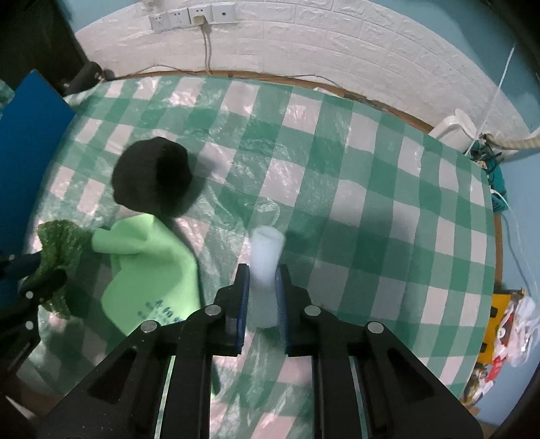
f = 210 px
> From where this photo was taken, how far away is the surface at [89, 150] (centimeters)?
16.7 cm
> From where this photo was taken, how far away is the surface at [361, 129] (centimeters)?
16.6 cm
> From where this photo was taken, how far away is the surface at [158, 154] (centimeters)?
12.2 cm
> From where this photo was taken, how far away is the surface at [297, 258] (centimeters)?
15.6 cm
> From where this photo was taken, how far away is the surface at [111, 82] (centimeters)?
18.0 cm
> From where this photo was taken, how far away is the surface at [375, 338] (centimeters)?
5.6 cm
